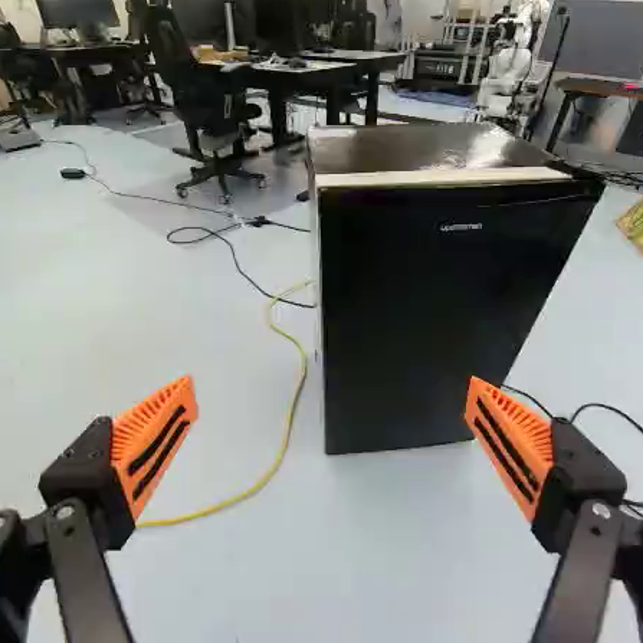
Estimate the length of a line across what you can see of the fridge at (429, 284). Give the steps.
Real size: about 46.6 cm
Opposite edges: (316, 291), (556, 278)
Apparent size = sqrt((556 - 316)^2 + (291 - 278)^2) = 240 px
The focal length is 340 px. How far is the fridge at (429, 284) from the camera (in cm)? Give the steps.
Distance from the camera = focal length * real size / apparent size = 340 * 46.6 / 240 = 66.0 cm
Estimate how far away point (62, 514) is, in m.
0.101
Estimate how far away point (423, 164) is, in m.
0.617
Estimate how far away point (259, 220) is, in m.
2.163
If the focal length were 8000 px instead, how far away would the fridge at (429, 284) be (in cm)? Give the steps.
Distance from the camera = focal length * real size / apparent size = 8000 * 46.6 / 240 = 1553.3 cm
